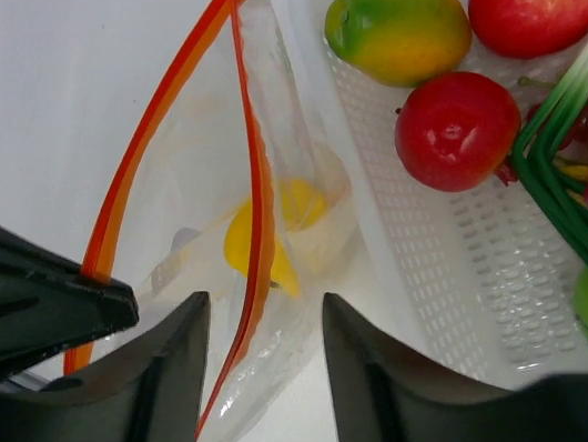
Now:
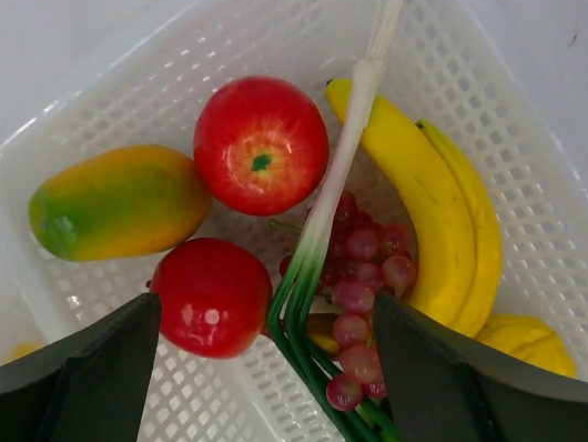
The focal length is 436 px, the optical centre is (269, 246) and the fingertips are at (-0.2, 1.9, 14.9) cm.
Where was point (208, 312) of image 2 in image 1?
[463, 129]
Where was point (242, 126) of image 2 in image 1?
out of view
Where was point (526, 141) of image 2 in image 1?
out of view
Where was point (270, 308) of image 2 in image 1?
[519, 134]
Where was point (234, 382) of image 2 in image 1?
[441, 226]
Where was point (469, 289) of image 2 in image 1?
out of view
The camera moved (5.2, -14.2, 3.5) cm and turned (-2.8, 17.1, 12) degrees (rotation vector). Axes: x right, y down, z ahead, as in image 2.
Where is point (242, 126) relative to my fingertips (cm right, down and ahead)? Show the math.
In image 1: out of view, so can't triangulate
Depth ~ 22.8 cm
Right of the camera = (x - centre x) * depth / focal length = (242 - 269) * 22.8 / 436 = -1.4 cm
Down from the camera = (y - centre y) * depth / focal length = (126 - 246) * 22.8 / 436 = -6.3 cm
From the fingertips = (right, down, depth) - fingertips = (-1.4, -6.3, 22.8) - (-0.2, 1.9, 14.9) = (-1.2, -8.2, 7.9) cm
Would the fingertips close on that exact spot? no
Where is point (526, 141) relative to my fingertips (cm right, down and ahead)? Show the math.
In image 1: out of view, so can't triangulate
Depth ~ 19.9 cm
Right of the camera ~ 11.9 cm
Down from the camera ~ -4.9 cm
From the fingertips = (right, down, depth) - fingertips = (11.9, -4.9, 19.9) - (-0.2, 1.9, 14.9) = (12.1, -6.8, 5.0) cm
Would the fingertips close on that exact spot? no
